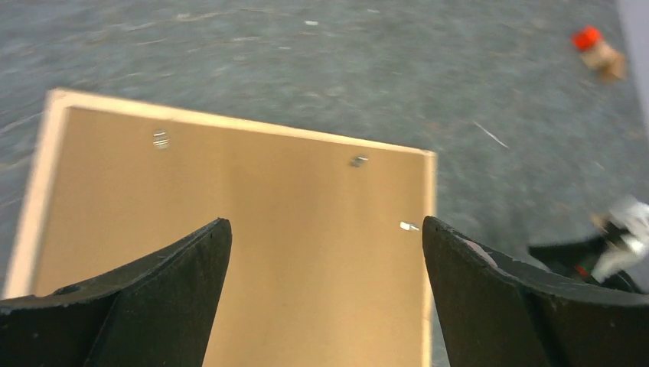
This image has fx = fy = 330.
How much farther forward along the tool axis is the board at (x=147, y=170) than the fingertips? around 15.9 cm
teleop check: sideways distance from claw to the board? left: 19.4 cm
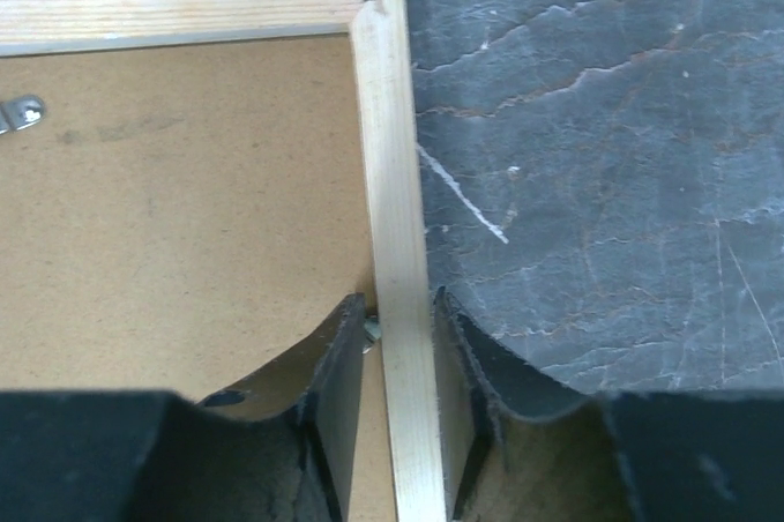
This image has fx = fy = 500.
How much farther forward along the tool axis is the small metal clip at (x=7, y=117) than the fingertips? around 3.5 cm
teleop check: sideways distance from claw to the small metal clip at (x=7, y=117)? left: 11.0 cm
